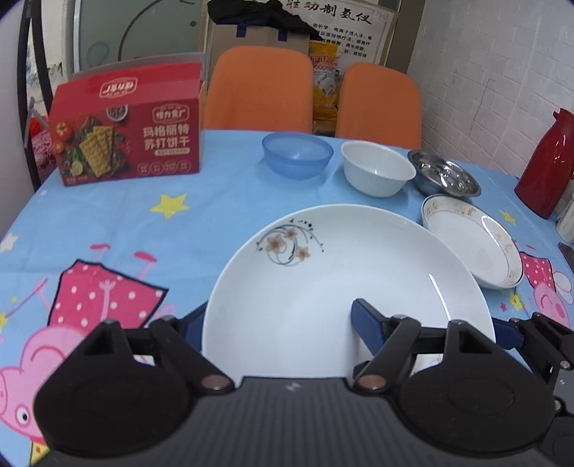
Camera distance of the smaller gold-rimmed plate located at (473, 240) (cm)?
33.2 cm

What's the range from the camera to the steel bowl located at (445, 177) (cm)?
42.6 cm

What's the front-to-back distance from the blue tablecloth located at (107, 230) to the surface at (490, 155), relative to the camera (cm)?
49.2 cm

Please verify whether the lens is less than 50 cm from the red cracker box located at (129, 125). True or false?
True

Depth difference? the surface at (188, 51) vs. the surface at (292, 384). Give it in cm.
97.3 cm

Along the camera's depth axis, how much farther is the surface at (234, 35) than the surface at (407, 225) (cm)?
68.3 cm

